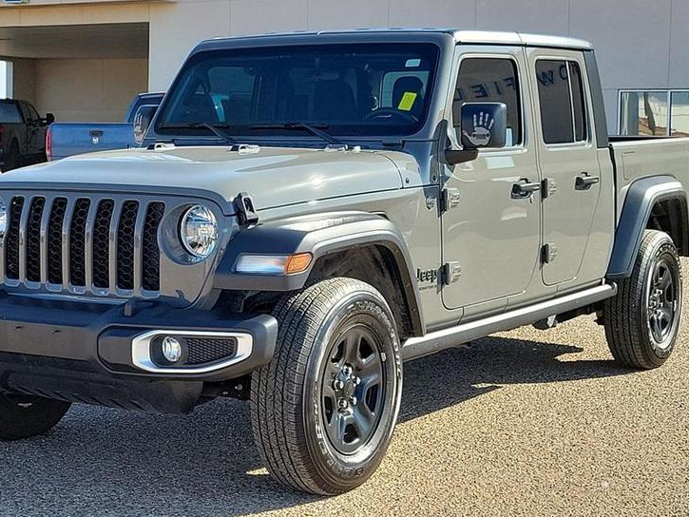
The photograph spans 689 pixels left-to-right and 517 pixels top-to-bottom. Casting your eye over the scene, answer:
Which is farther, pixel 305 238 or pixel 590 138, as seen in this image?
pixel 590 138

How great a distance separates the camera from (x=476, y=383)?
7.32m

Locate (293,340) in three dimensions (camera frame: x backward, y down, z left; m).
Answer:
(-4.71, 0.32, 0.20)

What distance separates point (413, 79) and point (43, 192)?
6.45ft

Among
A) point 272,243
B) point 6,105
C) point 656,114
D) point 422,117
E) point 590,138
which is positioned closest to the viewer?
point 272,243

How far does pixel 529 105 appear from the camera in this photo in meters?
6.55

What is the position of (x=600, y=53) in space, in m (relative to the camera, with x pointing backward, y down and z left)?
(-21.09, -3.59, -4.47)

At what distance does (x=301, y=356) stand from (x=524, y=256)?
209 centimetres

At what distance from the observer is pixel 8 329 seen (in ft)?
15.7

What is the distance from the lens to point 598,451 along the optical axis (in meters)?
5.78

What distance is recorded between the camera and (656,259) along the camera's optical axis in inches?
301

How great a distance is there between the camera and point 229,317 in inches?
184

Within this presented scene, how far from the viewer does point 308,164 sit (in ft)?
17.0

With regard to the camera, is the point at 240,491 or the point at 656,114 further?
the point at 656,114

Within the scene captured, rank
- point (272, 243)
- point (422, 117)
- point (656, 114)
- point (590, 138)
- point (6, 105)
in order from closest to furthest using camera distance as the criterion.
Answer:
point (272, 243) < point (422, 117) < point (590, 138) < point (656, 114) < point (6, 105)

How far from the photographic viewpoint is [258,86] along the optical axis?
6244 mm

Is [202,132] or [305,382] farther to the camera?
[202,132]

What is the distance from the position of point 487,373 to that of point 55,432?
285cm

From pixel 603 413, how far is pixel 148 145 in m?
2.83

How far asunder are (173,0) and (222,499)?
69.3 feet

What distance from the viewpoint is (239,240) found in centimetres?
465

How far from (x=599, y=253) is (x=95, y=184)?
3.48 m

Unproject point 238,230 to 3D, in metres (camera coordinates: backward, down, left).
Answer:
(-4.70, -0.11, 0.42)
